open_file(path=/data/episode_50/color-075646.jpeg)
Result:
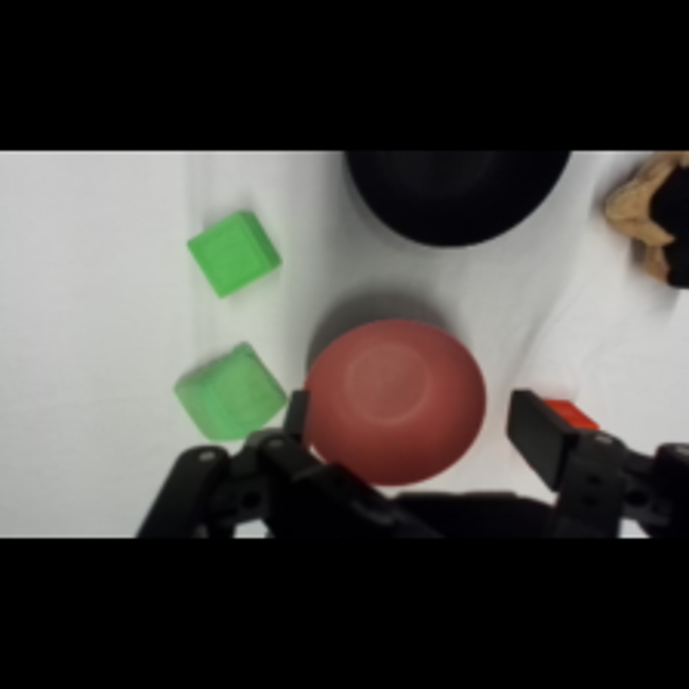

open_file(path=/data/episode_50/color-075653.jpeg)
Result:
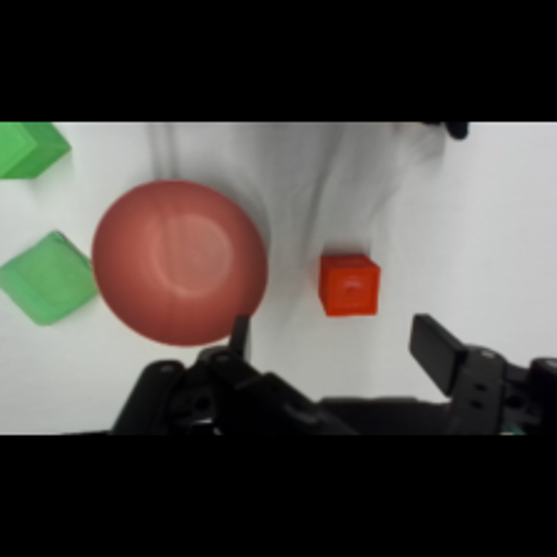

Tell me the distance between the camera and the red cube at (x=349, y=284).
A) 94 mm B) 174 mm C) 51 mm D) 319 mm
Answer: D
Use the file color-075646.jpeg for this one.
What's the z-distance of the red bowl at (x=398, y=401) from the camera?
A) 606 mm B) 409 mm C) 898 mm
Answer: B
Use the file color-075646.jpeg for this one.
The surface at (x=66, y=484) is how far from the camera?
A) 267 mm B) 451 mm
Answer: B
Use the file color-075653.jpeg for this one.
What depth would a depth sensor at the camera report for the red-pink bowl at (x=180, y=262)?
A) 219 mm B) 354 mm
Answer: B
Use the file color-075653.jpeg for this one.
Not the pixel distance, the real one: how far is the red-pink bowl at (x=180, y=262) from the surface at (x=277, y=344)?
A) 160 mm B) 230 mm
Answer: A
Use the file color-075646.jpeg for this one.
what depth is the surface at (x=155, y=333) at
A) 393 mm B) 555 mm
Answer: A
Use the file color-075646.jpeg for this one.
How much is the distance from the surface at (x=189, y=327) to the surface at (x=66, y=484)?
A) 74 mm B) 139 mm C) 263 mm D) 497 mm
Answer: C
